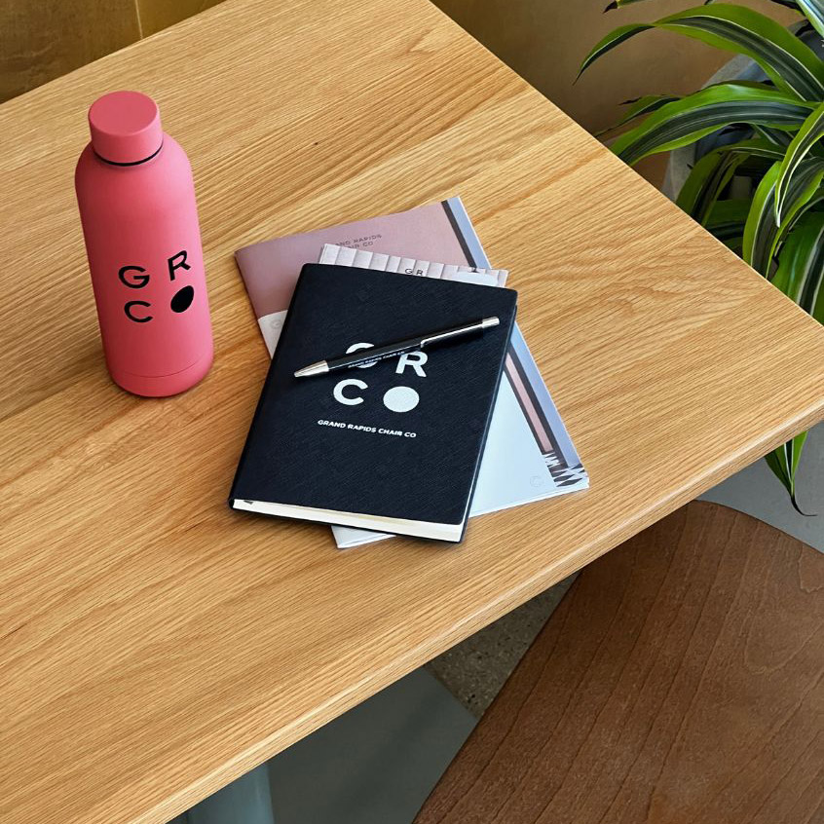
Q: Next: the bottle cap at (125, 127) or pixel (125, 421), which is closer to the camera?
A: The bottle cap at (125, 127)
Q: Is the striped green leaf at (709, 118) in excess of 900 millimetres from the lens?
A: Yes
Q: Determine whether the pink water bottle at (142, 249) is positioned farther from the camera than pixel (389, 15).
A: No
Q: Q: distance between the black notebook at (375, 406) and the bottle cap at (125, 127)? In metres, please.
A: Approx. 0.251 metres
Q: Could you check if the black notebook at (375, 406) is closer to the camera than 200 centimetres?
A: Yes
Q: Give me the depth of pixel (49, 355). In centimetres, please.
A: Approx. 117.5 centimetres
